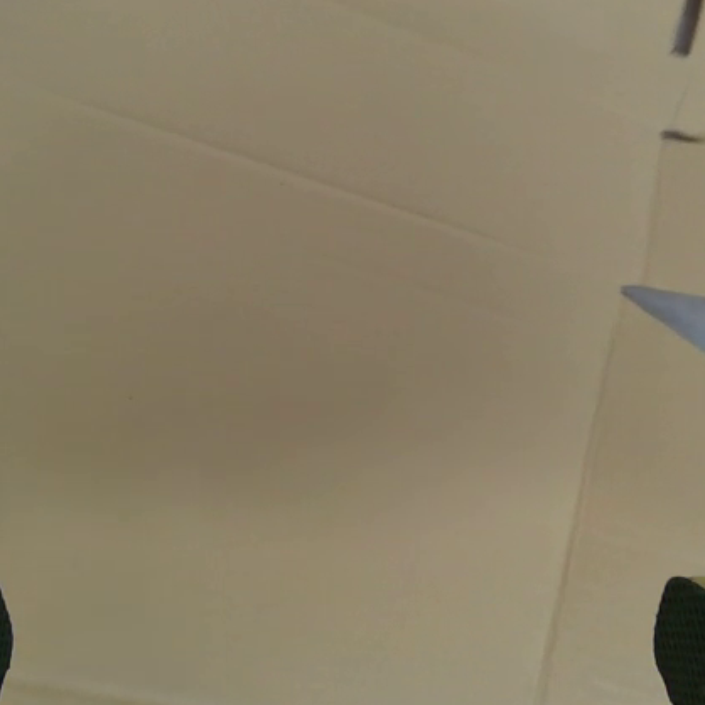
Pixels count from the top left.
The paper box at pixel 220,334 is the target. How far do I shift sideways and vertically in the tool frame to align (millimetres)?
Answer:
Move the gripper 21 mm left and 21 mm up.
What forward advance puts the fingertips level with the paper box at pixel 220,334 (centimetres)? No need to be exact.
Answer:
Roughly 5 cm.
